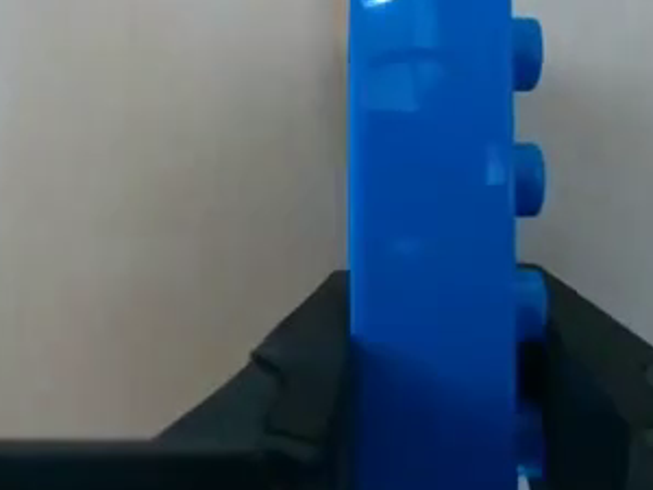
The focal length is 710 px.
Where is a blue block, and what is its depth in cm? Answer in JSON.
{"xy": [447, 179], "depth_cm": 8.1}
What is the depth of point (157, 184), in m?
0.109
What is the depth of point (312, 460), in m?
0.056
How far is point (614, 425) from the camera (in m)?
0.065
